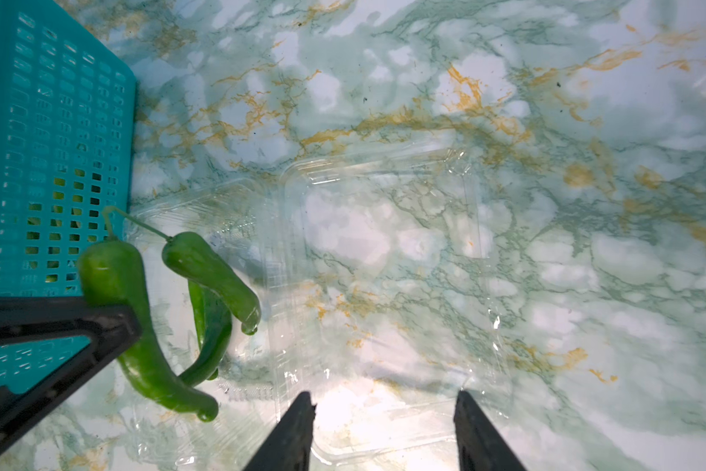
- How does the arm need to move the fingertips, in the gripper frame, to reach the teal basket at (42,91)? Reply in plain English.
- Move the gripper 257 mm left, 88 mm up and 181 mm forward.
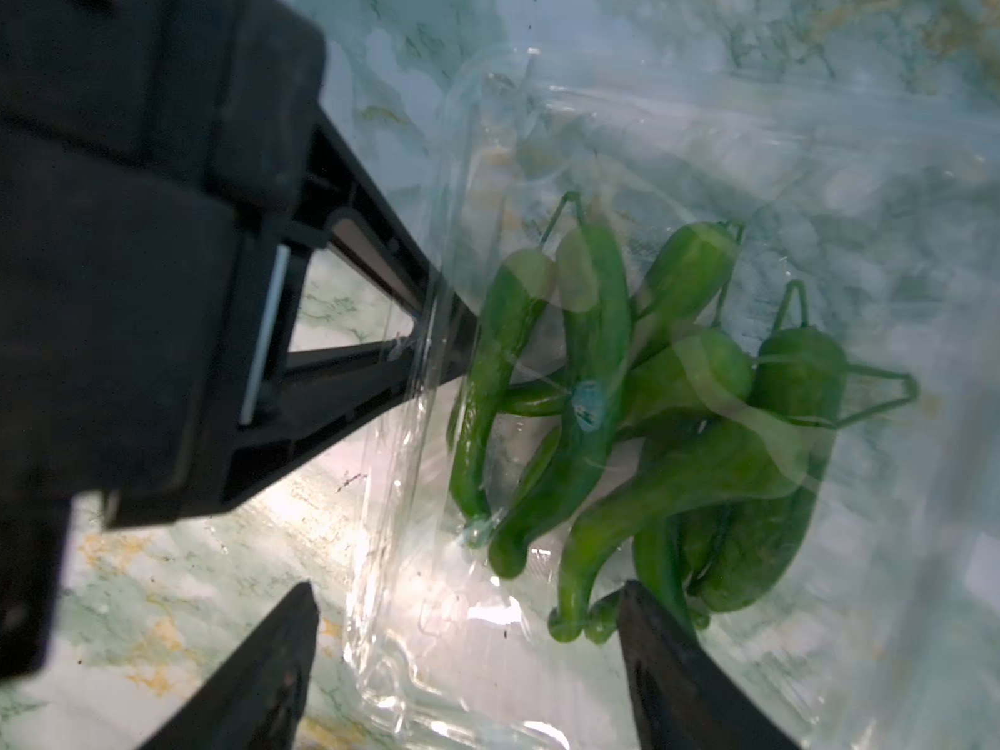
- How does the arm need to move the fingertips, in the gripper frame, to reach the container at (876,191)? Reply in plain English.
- Move the gripper 159 mm right, 73 mm up and 109 mm forward.
